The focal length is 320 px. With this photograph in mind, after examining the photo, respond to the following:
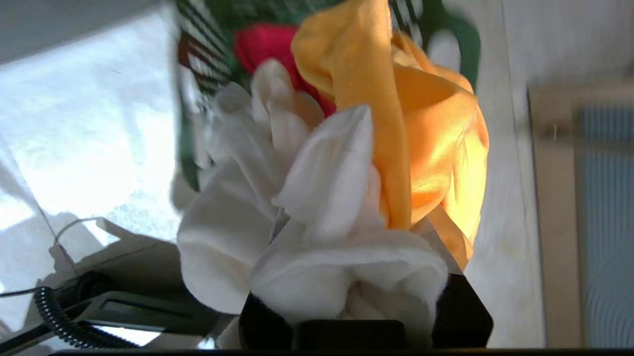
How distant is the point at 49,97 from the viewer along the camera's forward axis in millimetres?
570

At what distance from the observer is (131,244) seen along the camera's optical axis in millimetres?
645

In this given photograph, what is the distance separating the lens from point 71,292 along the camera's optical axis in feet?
1.978

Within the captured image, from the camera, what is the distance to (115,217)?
0.629 metres

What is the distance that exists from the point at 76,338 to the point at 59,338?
1.9 centimetres

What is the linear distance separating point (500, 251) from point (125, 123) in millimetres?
917

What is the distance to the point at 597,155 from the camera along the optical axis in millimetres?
634

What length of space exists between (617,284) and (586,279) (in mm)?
67

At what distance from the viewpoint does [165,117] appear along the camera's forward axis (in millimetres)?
613

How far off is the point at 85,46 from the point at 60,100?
10.8 centimetres

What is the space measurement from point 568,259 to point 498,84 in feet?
1.519

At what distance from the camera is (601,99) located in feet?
1.958

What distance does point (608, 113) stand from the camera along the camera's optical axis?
1.941ft

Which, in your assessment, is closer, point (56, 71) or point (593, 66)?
point (56, 71)

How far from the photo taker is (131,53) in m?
0.582

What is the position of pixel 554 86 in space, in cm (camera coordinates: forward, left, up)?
(67.2, -50.4, 19.7)

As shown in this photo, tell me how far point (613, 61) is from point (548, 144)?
29.9 centimetres

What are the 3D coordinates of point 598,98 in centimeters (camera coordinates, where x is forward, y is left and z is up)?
(60.0, -53.2, 15.4)

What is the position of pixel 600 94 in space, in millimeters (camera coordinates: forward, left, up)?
(593, -531, 160)
